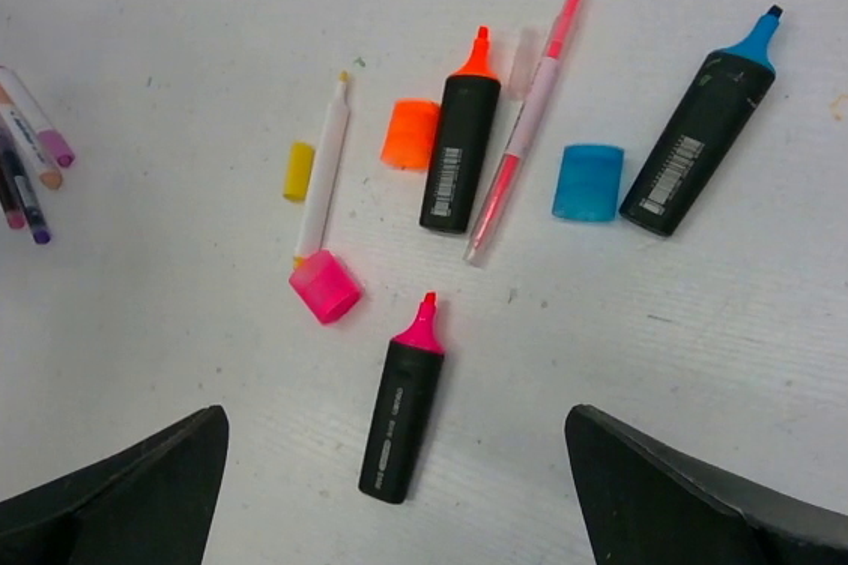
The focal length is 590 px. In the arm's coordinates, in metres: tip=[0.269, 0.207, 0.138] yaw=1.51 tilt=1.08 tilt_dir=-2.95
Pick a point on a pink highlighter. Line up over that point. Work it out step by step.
Pink highlighter: pixel (387, 457)
Spot straight below the gripper: (518, 403)
Error right in the image ≈ -0.059 m
Error up in the image ≈ -0.025 m
Image right, in the arm's axes = (cos(yaw), sin(yaw)) = (cos(1.51), sin(1.51)) = (0.061, 0.998)
Image up, in the arm's axes = (-sin(yaw), cos(yaw)) = (-0.998, 0.061)
Move = error right * image right + error up * image up = -0.059 * (0.061, 0.998) + (-0.025) * (-0.998, 0.061) = (0.021, -0.060) m
Goal = tip + move = (0.269, 0.207) + (0.021, -0.060) = (0.290, 0.147) m
Distance to move = sqrt(0.021^2 + (-0.060)^2) = 0.064 m
Lined up already (within 0.02 m)? 0.064 >= 0.02, so no
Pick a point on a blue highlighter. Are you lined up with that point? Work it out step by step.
Blue highlighter: pixel (693, 146)
Spot straight below the gripper: (518, 403)
Error right in the image ≈ 0.077 m
Error up in the image ≈ 0.101 m
Image right, in the arm's axes = (cos(yaw), sin(yaw)) = (cos(1.51), sin(1.51)) = (0.061, 0.998)
Image up, in the arm's axes = (-sin(yaw), cos(yaw)) = (-0.998, 0.061)
Move = error right * image right + error up * image up = 0.077 * (0.061, 0.998) + 0.101 * (-0.998, 0.061) = (-0.096, 0.083) m
Goal = tip + move = (0.269, 0.207) + (-0.096, 0.083) = (0.173, 0.290) m
Distance to move = sqrt((-0.096)^2 + 0.083^2) = 0.127 m
Lined up (within 0.02 m)? 0.127 >= 0.02, so no
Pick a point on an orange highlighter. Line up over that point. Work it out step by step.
Orange highlighter: pixel (457, 149)
Spot straight below the gripper: (518, 403)
Error right in the image ≈ -0.022 m
Error up in the image ≈ 0.117 m
Image right, in the arm's axes = (cos(yaw), sin(yaw)) = (cos(1.51), sin(1.51)) = (0.061, 0.998)
Image up, in the arm's axes = (-sin(yaw), cos(yaw)) = (-0.998, 0.061)
Move = error right * image right + error up * image up = -0.022 * (0.061, 0.998) + 0.117 * (-0.998, 0.061) = (-0.118, -0.015) m
Goal = tip + move = (0.269, 0.207) + (-0.118, -0.015) = (0.151, 0.192) m
Distance to move = sqrt((-0.118)^2 + (-0.015)^2) = 0.119 m
Lined up already (within 0.02 m)? 0.119 >= 0.02, so no
